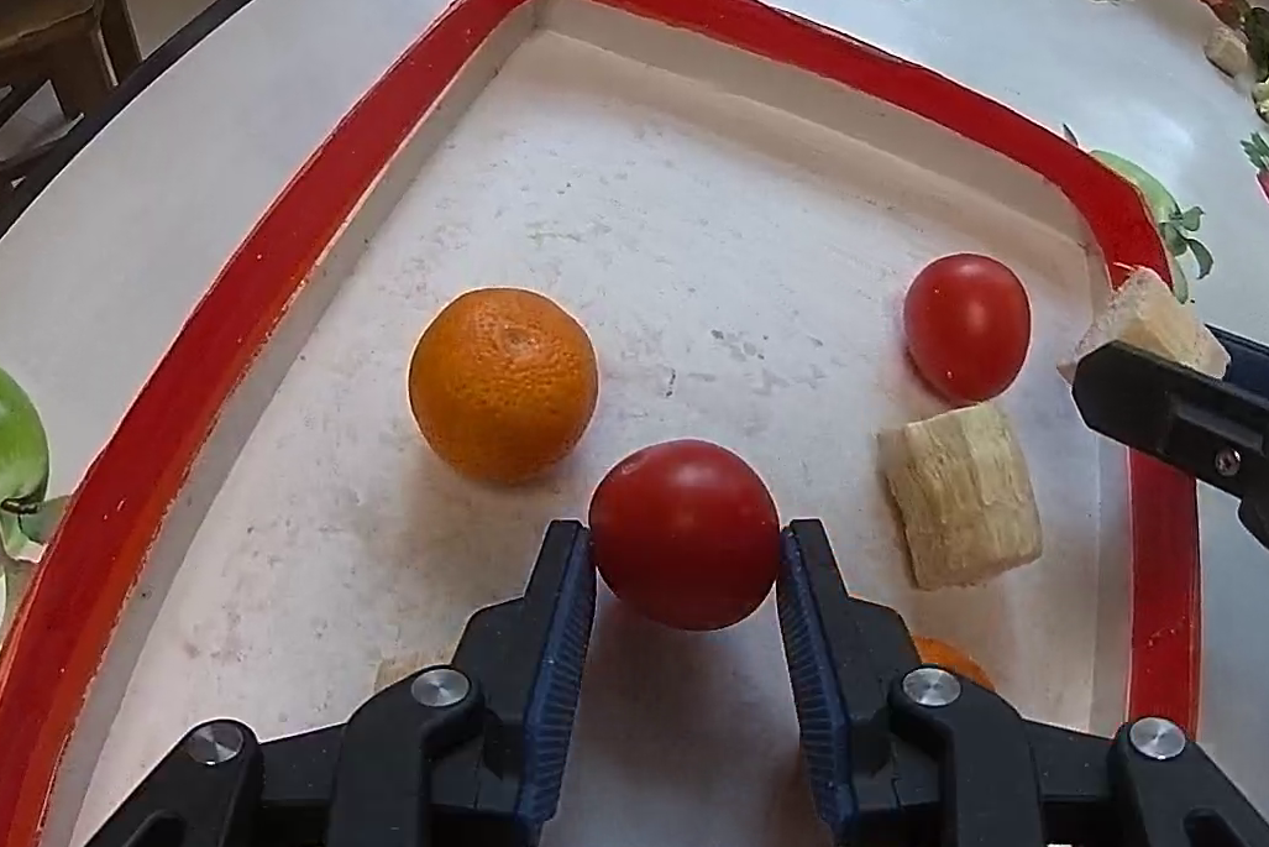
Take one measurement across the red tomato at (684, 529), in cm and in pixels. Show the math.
True size ≈ 3.2 cm
Endpoints: (670, 440), (702, 632)
Size in the image = √((702 - 670)² + (632 - 440)²) = 195 px
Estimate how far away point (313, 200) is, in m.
0.140
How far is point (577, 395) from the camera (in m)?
0.131
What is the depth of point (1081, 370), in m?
0.138
